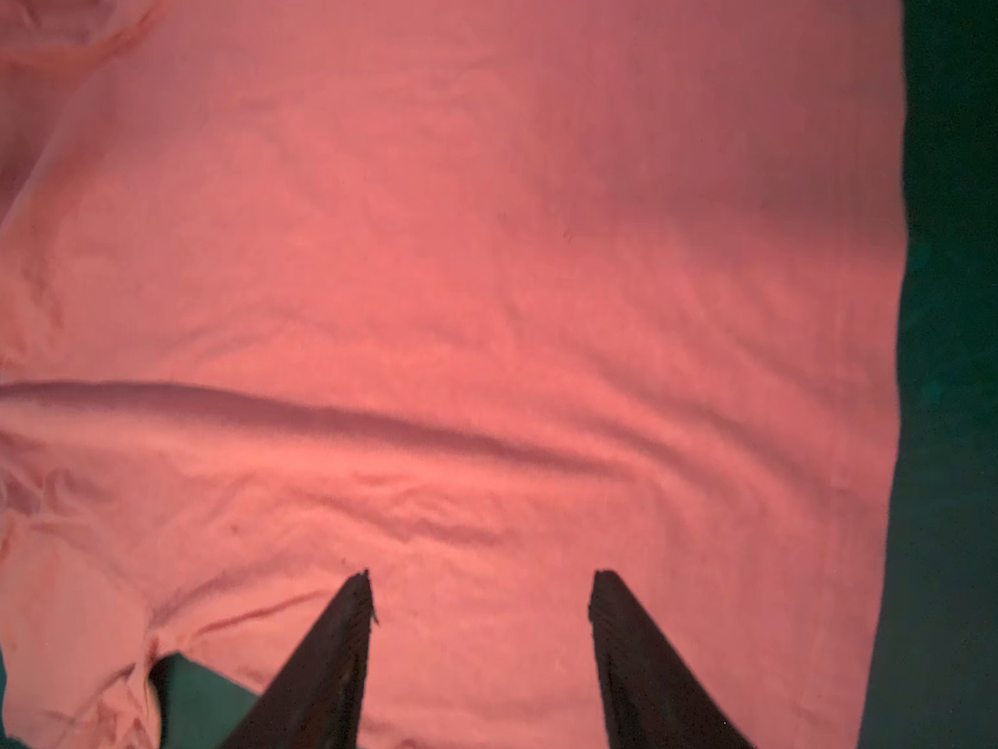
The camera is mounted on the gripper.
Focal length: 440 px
On which side, left or right, of the fingers is the pink cloth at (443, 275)?
left
Forward gap along the gripper's pointing direction between gripper tips and the pink cloth? Measure in mm. No need to be exact. Leave out the unit.
172
Gripper-frame vertical error to the pink cloth? Measure in mm. No need to be exact.
up: 18
